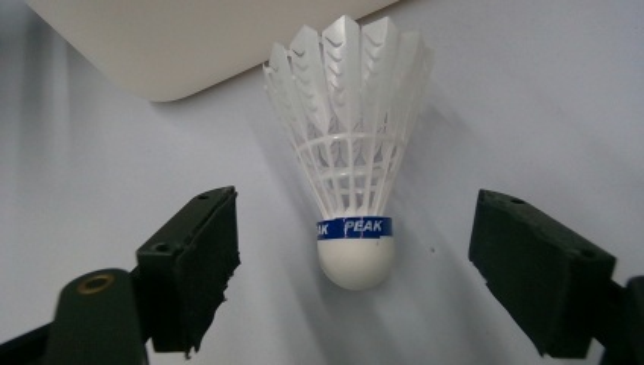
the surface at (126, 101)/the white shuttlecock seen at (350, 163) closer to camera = white shuttlecock seen at (350, 163)
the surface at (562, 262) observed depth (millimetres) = 61
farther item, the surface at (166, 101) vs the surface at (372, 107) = surface at (166, 101)
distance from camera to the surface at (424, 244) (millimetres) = 121
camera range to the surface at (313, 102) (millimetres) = 107
